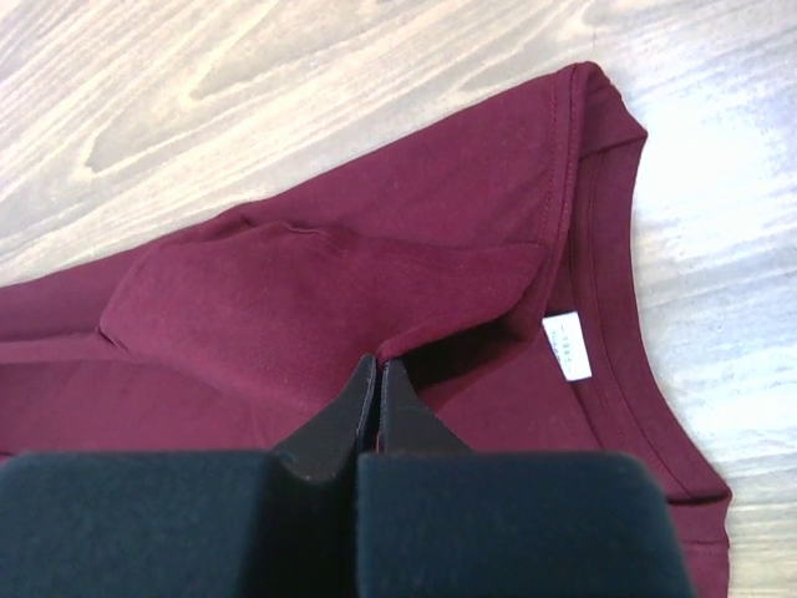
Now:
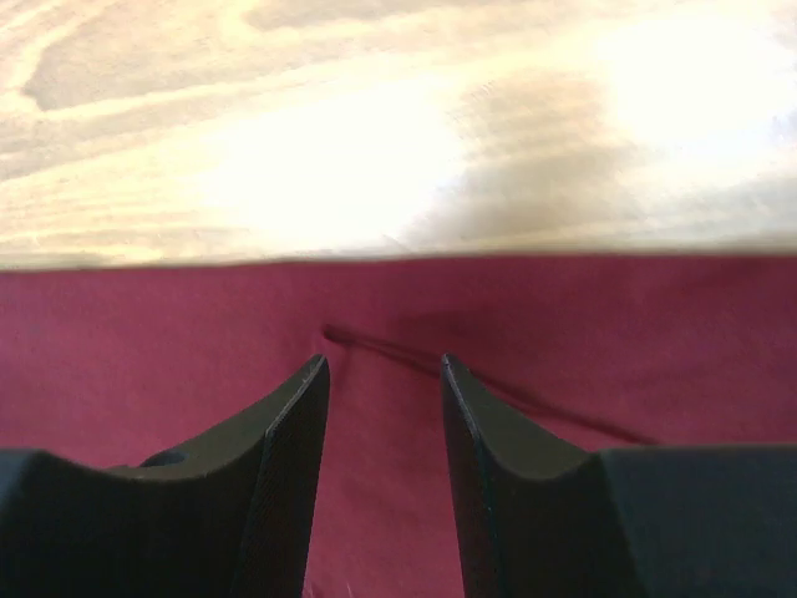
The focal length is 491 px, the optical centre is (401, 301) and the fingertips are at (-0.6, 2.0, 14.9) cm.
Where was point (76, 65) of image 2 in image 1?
[111, 142]
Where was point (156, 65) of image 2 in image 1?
[150, 131]
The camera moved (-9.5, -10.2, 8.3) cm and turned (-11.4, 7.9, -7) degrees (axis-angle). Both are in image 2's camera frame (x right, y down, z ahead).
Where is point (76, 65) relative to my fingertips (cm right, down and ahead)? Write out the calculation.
Same point in image 1: (111, 142)
Lens distortion: small
With the camera's turn undone = (111, 142) rotated by (11.4, -7.9, 7) degrees = (6, -47)
Parallax in y = -47 - 65 = -112 px
Pixels from centre = -47 - 301 = -348 px
Depth = (focal length * move down - pixels from centre * move ahead) / parallax = (491 * (-10.2) - (-348) * 8.3) / (-112) = (-5008.2 - (-2888.4)) / (-112) = -2119.8 / (-112) = 18.9 cm
Right of the camera: about -12.7 cm
Down from the camera: about -9.2 cm
From the fingertips = (right, down, depth) - fingertips = (-12.7, -9.2, 18.9) - (-0.6, 2.0, 14.9) = (-12.1, -11.2, 4.0) cm
Between the fingers? no
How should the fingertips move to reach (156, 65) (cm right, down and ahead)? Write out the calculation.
Same point in image 1: (150, 131)
Lens distortion: small
With the camera's turn undone = (150, 131) rotated by (11.4, -7.9, 7) degrees = (58, -52)
Parallax in y = -52 - 65 = -117 px
Pixels from centre = -52 - 301 = -353 px
Depth = (focal length * move down - pixels from centre * move ahead) / parallax = (491 * (-10.2) - (-353) * 8.3) / (-117) = (-5008.2 - (-2929.9)) / (-117) = -2078.3 / (-117) = 17.8 cm
Right of the camera: about -9.0 cm
Down from the camera: about -8.7 cm
From the fingertips = (right, down, depth) - fingertips = (-9.0, -8.7, 17.8) - (-0.6, 2.0, 14.9) = (-8.4, -10.7, 2.9) cm
Between the fingers? no
